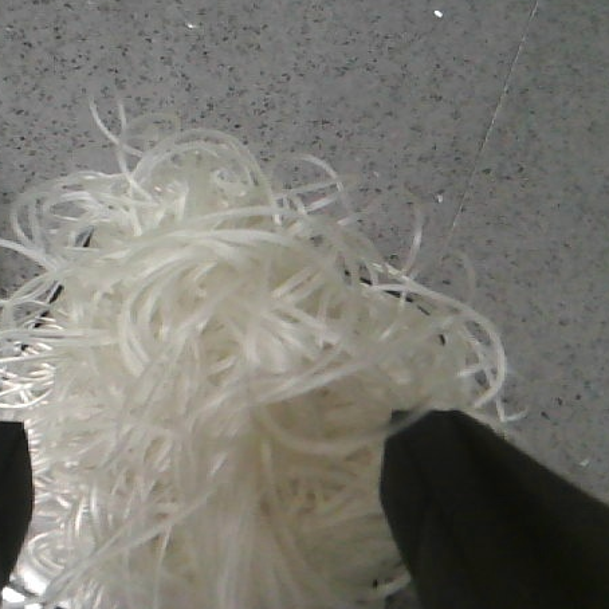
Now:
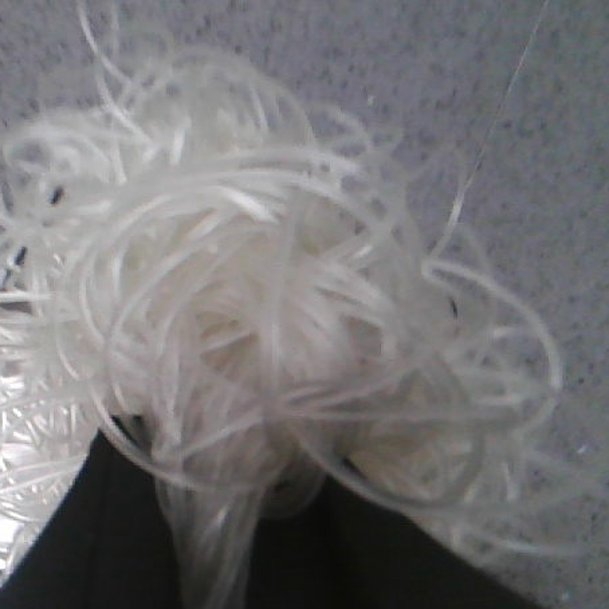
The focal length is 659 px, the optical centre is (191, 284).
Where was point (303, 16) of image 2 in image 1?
[293, 94]
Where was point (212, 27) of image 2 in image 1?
[214, 109]
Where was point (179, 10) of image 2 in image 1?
[183, 97]
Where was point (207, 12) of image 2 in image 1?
[208, 98]
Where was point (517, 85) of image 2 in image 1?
[492, 137]
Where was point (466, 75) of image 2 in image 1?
[443, 132]
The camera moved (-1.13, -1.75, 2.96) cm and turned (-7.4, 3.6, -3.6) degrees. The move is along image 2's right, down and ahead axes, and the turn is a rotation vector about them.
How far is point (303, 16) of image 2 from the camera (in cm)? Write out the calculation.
In image 1: (293, 94)
Lens distortion: small
Without the rotation = (293, 94) rotated by (7.4, -3.6, 3.6) degrees = (270, 6)
Parallax in x = 270 - 303 = -33 px
Pixels from centre = 270 - 191 = 79 px
Depth = (focal length * move right - pixels from centre * move ahead) / parallax = (659 * (-1.13) - 79 * 2.96) / (-33) = (-744.67 - 233.84) / (-33) = -978.51 / (-33) = 29.7 cm
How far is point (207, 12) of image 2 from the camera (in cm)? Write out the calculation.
In image 1: (208, 98)
Lens distortion: small
Without the rotation = (208, 98) rotated by (7.4, -3.6, 3.6) degrees = (181, 2)
Parallax in x = 181 - 207 = -26 px
Pixels from centre = 181 - 191 = -10 px
Depth = (focal length * move right - pixels from centre * move ahead) / parallax = (659 * (-1.13) - (-10) * 2.96) / (-26) = (-744.67 - (-29.6)) / (-26) = -715.07 / (-26) = 27.5 cm
